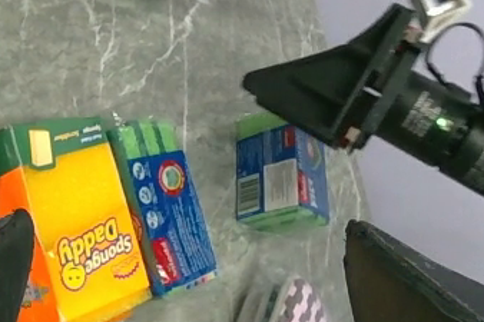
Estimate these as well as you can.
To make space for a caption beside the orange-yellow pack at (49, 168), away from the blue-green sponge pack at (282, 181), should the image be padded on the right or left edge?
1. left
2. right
1. left
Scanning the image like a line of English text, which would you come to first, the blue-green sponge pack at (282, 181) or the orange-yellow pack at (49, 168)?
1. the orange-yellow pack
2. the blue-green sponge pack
1. the orange-yellow pack
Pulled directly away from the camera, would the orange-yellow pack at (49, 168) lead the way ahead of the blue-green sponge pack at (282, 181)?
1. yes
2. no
2. no
